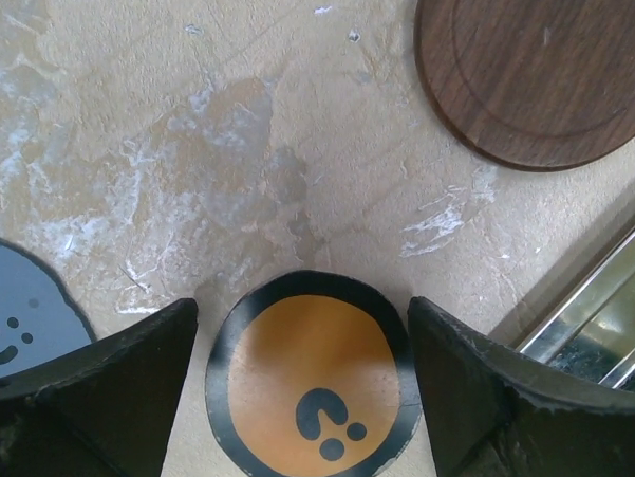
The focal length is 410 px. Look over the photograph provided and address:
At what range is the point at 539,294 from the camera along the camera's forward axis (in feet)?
0.491

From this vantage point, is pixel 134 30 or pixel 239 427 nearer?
pixel 134 30

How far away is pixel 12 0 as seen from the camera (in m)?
0.138

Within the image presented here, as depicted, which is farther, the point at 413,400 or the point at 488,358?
the point at 413,400

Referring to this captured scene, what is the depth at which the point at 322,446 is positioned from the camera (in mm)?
160

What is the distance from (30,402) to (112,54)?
0.391 feet

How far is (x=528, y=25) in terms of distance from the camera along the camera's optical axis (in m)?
0.132

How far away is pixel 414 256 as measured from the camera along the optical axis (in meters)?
0.148

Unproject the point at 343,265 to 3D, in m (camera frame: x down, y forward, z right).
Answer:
(0.010, 0.150, 0.010)

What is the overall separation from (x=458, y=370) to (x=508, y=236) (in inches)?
2.82

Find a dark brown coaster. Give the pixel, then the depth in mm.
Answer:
[541, 71], 134 mm

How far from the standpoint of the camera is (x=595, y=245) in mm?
146

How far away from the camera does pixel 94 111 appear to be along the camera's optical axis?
0.143m

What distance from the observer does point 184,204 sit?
0.483ft

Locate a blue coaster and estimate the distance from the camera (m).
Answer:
(17, 319), 0.153 m

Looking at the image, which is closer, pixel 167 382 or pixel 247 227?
pixel 167 382

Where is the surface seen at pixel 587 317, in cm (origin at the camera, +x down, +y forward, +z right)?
(2.8, 14.1, 9.5)

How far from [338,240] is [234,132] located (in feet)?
0.172

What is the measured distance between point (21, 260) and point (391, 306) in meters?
0.136
